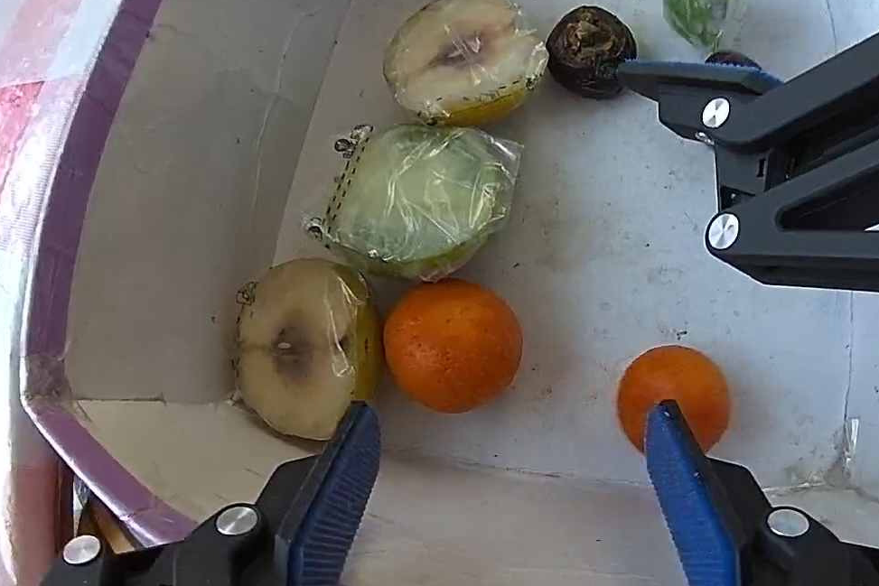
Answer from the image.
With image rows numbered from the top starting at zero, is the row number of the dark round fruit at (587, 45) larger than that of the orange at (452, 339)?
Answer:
no
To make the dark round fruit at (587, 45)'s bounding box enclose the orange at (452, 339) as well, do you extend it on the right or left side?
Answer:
left
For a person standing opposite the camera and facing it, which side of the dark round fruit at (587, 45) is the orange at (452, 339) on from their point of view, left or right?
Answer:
right
